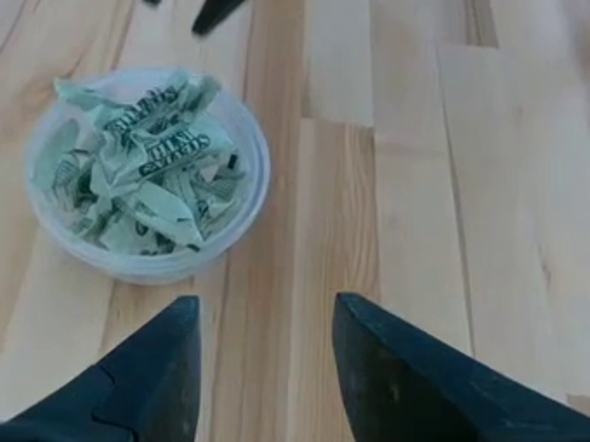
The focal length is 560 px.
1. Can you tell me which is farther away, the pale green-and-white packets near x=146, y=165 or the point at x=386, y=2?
the point at x=386, y=2
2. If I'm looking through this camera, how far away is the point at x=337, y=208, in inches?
12.2 inches
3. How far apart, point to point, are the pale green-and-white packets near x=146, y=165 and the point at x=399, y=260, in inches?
5.6 inches
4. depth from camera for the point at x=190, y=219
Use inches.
9.2 inches
